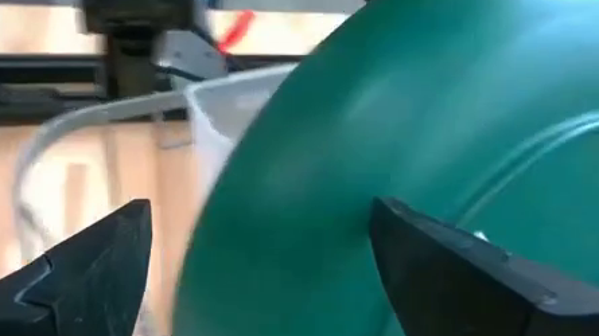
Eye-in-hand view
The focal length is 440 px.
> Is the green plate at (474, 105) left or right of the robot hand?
From what I can see, right.
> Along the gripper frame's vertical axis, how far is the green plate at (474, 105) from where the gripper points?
It's 2.5 centimeters up in the gripper's frame.
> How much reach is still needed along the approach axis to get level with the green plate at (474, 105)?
About 1.4 centimeters, forward only.
